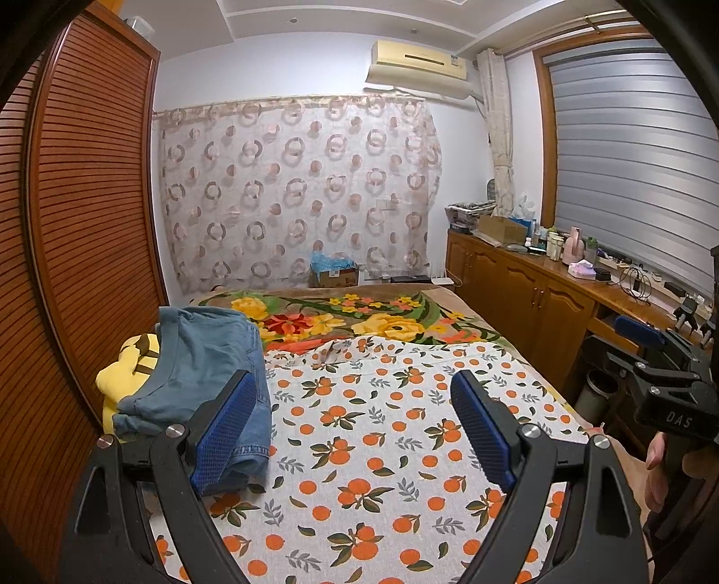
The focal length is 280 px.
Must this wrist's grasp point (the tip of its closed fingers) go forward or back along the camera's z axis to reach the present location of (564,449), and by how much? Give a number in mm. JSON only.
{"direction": "back", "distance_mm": 74}

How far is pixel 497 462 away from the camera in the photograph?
0.213 ft

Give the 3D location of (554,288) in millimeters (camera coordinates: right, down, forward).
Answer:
(1072, -67, 1181)

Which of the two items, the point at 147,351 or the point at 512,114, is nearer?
the point at 147,351

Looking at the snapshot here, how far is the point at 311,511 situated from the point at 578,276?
154.3 cm

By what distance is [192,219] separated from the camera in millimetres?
1848

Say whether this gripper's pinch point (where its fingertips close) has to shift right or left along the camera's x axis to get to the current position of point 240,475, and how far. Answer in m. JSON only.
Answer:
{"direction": "left", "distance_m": 0.121}

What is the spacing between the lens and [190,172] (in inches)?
67.15

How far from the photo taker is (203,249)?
1.950 metres

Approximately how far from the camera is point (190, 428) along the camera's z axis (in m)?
0.070

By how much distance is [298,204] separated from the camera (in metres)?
1.941

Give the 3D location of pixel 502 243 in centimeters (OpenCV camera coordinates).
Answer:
(100.1, -38.3, 162.4)

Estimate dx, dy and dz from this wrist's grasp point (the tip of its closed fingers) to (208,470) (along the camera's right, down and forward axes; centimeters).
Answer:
(-4.4, 1.7, -6.5)

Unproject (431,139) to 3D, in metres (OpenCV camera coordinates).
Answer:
(0.628, -1.273, 1.860)

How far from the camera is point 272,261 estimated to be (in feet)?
6.777

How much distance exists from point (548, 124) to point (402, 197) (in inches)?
51.06

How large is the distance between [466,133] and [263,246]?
1.919 metres

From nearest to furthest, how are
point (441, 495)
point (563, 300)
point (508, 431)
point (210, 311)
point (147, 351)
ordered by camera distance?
point (508, 431), point (441, 495), point (210, 311), point (147, 351), point (563, 300)

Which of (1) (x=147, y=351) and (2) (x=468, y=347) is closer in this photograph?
(2) (x=468, y=347)

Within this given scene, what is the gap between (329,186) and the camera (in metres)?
1.922

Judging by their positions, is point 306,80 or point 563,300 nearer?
point 563,300

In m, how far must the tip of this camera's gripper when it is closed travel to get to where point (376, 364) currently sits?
0.375

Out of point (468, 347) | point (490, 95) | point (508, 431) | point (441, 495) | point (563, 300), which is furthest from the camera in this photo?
point (490, 95)

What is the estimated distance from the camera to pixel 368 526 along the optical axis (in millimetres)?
222

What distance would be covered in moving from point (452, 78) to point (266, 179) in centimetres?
163.1

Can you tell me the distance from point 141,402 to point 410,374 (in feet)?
1.342

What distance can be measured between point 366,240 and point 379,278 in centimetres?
32.2
